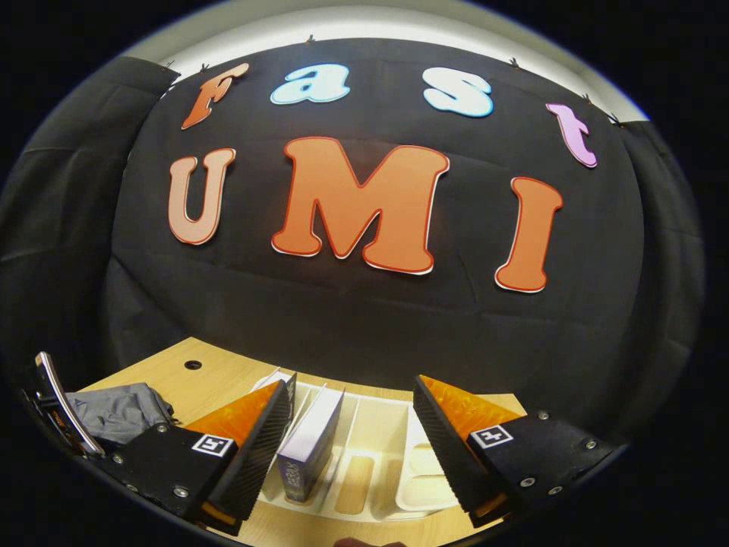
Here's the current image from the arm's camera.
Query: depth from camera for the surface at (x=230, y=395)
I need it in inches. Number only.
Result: 17.9
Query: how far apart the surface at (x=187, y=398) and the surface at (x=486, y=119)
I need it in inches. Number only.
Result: 40.7
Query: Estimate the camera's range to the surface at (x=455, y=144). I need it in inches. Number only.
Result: 16.8
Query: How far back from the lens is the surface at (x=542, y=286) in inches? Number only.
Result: 18.4
